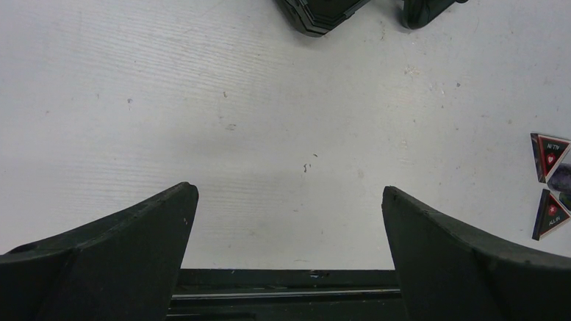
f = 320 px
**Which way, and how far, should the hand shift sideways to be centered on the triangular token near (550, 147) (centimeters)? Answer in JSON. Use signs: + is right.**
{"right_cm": 33.0}

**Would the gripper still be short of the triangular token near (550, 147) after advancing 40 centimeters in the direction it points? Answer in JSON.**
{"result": false}

